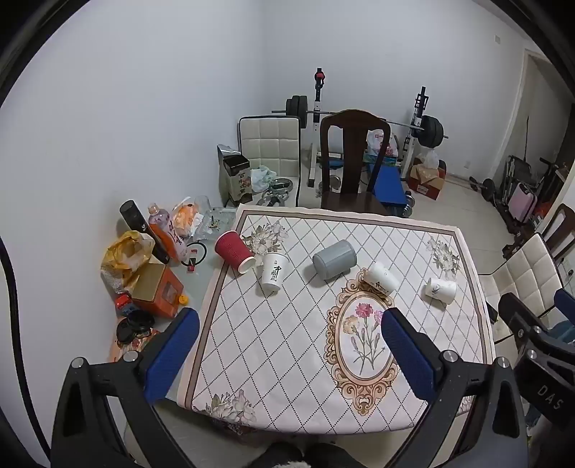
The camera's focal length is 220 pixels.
Tell me how far into the scene the red ribbed cup located at <234, 251> sits, measured from the camera. Tell me briefly.
It's 62.2 centimeters away.
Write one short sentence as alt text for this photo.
Robot arms reach in near a table with several cups lying on it.
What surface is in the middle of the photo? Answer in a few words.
A table with a patterned cloth
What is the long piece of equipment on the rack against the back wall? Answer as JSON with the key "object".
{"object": "barbell"}
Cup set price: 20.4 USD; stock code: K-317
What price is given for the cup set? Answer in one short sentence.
The cup set costs 20.4 USD.
